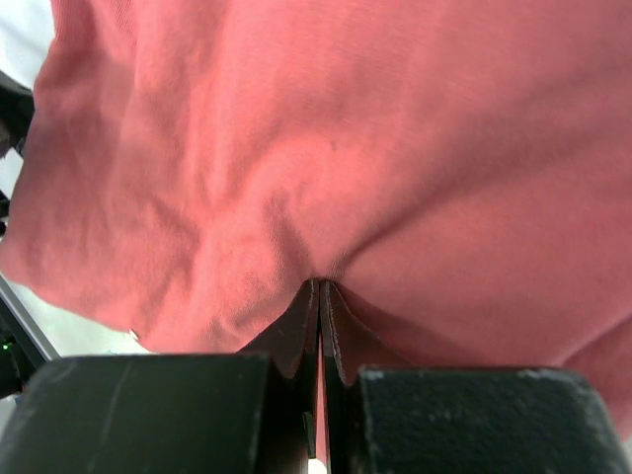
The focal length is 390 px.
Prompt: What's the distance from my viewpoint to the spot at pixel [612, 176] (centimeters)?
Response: 9.3

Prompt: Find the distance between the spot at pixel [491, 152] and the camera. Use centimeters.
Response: 10.0

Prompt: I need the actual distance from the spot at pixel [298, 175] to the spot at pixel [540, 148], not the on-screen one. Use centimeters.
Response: 7.0

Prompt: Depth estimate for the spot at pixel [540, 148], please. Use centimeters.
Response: 9.7

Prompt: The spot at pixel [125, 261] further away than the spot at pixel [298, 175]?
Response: yes

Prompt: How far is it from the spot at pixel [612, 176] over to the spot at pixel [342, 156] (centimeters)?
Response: 7.0

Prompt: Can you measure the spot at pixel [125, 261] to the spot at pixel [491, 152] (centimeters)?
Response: 15.9

